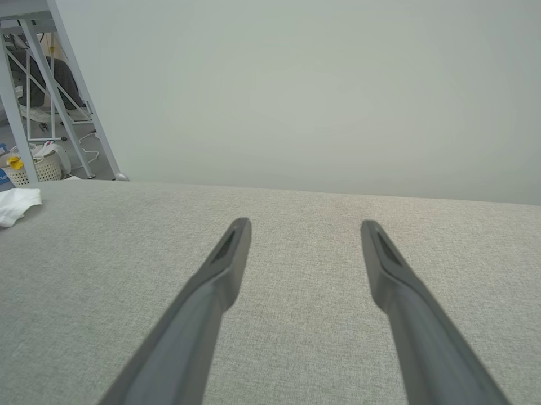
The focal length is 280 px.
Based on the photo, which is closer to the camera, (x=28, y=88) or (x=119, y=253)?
(x=119, y=253)

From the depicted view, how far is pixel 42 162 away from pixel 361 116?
1.332 meters

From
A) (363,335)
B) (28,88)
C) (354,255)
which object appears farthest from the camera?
(28,88)

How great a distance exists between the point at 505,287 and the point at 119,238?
0.425m

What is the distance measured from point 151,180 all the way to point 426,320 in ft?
2.677

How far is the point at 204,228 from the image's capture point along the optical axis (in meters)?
0.355

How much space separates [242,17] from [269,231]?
16.21 inches

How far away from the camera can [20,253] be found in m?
0.340

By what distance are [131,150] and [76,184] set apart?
268mm

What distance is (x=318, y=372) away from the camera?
0.200 meters

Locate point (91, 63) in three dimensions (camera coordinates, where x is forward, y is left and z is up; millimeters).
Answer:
(660, 413, 321)

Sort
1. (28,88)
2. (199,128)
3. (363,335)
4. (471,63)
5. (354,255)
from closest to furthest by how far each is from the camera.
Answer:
1. (363,335)
2. (354,255)
3. (471,63)
4. (199,128)
5. (28,88)

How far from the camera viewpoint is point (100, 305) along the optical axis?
0.268 m

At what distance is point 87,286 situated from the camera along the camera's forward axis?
0.947 feet

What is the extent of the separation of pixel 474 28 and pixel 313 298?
19.18 inches

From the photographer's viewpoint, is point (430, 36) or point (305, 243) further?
point (430, 36)

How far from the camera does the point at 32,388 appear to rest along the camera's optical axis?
207 mm

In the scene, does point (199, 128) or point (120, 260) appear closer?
point (120, 260)

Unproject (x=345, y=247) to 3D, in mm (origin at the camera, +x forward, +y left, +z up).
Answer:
(308, -86, -51)

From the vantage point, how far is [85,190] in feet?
1.576

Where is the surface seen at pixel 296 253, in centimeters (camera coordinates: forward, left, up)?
(30.5, -3.0, -5.7)

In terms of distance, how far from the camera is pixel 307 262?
291 mm

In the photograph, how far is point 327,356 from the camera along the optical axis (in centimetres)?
20.8
